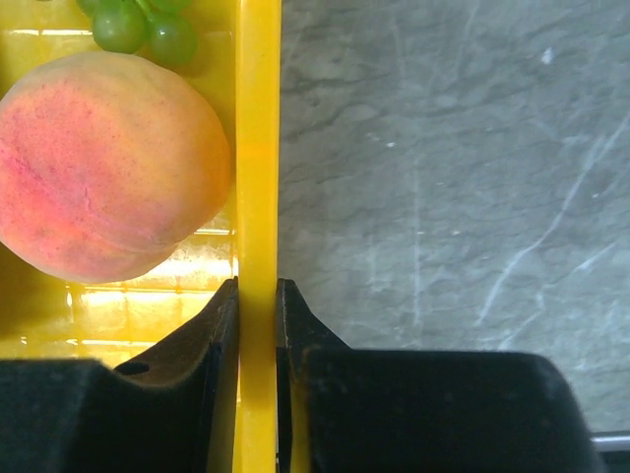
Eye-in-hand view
What depth would a depth sensor at the camera report for the food at pixel (x=103, y=172)? Use mm. Roughly is fine. Leave out the unit. 120
Can the hand, opened 31 mm, get around the food at pixel (x=103, y=172)? no
